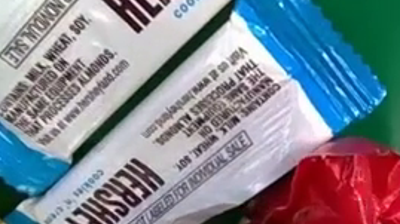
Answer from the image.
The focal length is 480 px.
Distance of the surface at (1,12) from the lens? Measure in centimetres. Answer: 9.9 centimetres
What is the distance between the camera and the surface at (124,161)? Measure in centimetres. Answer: 10.8 centimetres
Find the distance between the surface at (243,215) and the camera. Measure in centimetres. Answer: 11.3 centimetres
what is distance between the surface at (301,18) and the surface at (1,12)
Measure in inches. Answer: 2.1 inches
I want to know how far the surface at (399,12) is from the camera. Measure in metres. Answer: 0.093 metres
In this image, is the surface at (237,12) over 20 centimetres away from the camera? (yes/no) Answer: no
